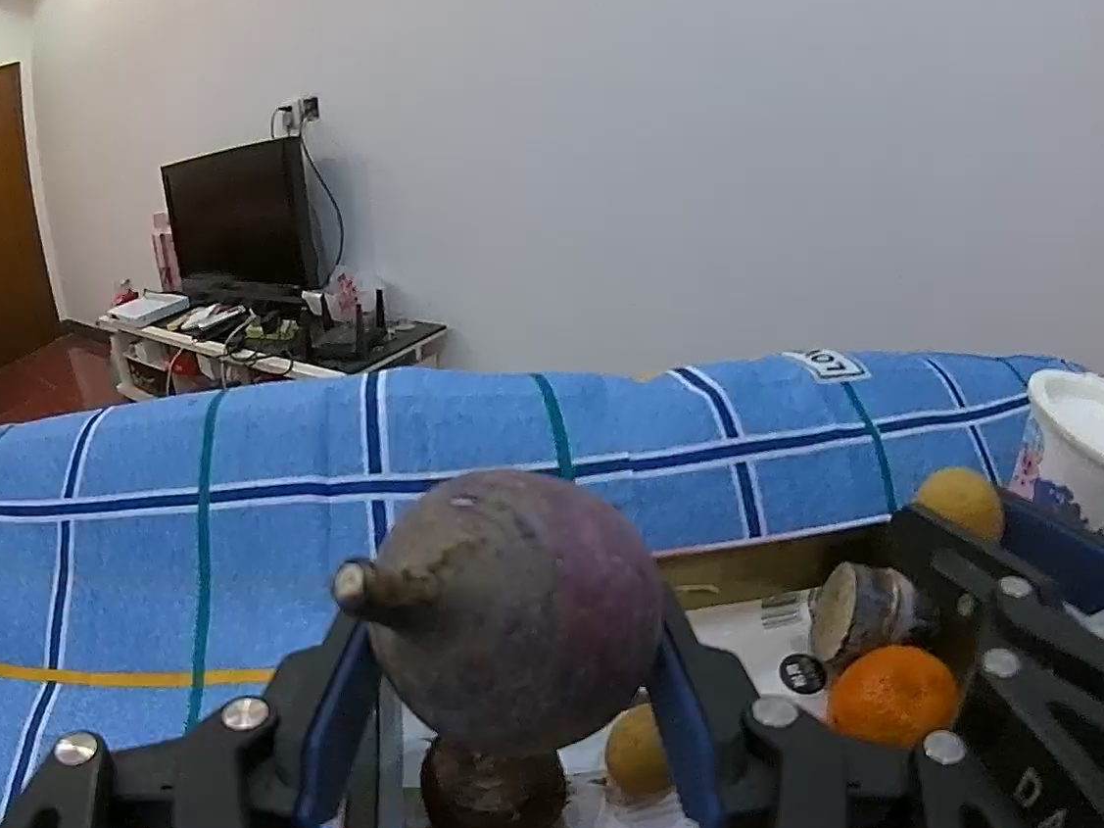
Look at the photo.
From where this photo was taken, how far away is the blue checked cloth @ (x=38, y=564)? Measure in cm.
21.4 centimetres
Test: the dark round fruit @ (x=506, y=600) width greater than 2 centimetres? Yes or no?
yes
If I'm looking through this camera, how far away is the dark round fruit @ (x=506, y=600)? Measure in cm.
8.1 centimetres
